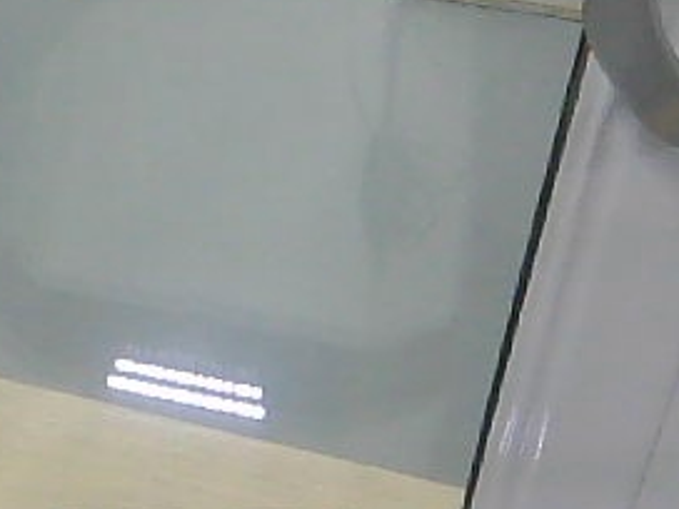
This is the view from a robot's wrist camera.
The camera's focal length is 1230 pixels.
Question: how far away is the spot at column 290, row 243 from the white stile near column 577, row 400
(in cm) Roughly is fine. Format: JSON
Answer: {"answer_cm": 16}

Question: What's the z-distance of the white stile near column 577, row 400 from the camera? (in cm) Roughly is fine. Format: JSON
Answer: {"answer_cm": 60}

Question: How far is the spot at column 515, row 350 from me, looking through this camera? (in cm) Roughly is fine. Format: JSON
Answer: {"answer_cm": 60}

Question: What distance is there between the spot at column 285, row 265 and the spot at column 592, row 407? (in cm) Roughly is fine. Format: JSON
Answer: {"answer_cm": 16}

